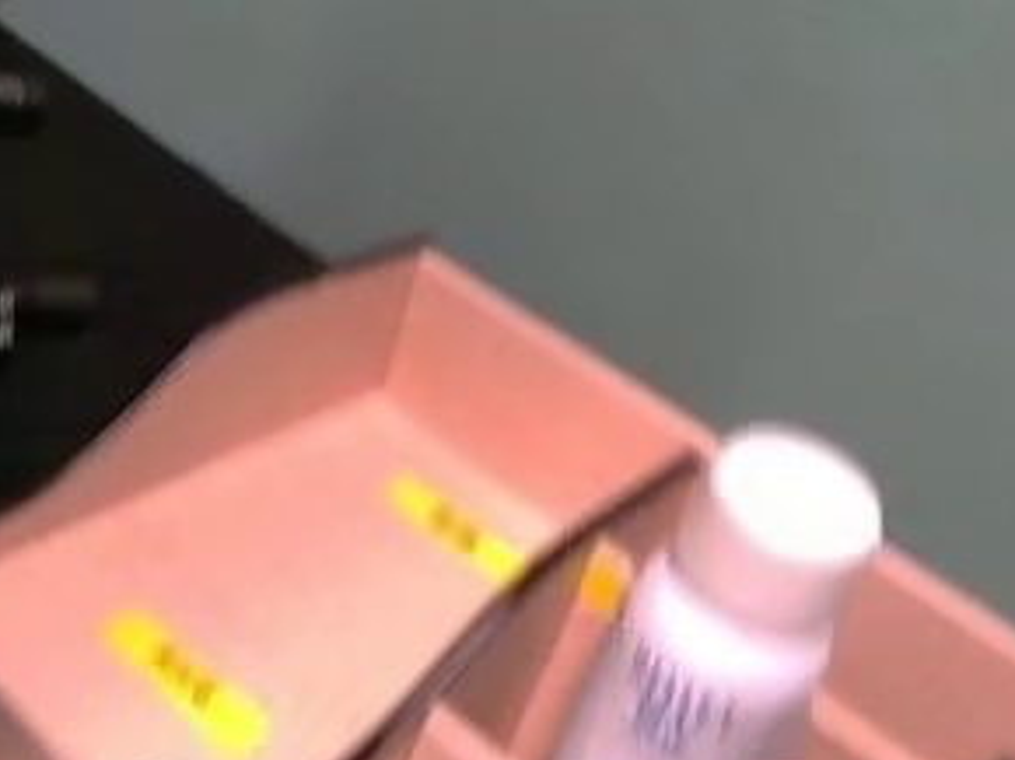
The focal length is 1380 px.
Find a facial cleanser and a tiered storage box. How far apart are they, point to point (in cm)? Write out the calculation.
Facial cleanser: at (726, 642), depth ≈ 26.8 cm
Tiered storage box: at (285, 555), depth ≈ 37.6 cm
Gap across the image ≈ 9.5 cm
Depth gap = 37.6 − 26.8 = 10.8 cm
Straight-line distance = √(gap across the image² + depth gap²) = √(9.5² + 10.8²) = 14.4 cm
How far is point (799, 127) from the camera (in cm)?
51.2
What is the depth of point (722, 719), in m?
0.27
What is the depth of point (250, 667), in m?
0.34
